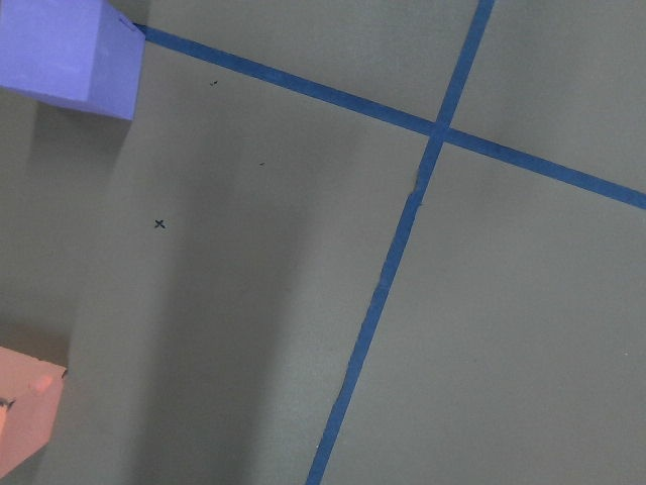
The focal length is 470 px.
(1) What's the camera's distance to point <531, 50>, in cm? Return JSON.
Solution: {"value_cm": 31.8}
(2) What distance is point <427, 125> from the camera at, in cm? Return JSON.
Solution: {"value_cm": 32.3}
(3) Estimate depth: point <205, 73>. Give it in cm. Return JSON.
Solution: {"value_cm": 32.6}
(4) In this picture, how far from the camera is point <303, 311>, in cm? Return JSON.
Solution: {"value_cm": 33.7}
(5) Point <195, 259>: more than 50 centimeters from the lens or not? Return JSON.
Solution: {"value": false}
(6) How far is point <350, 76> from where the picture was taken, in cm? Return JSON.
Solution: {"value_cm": 32.3}
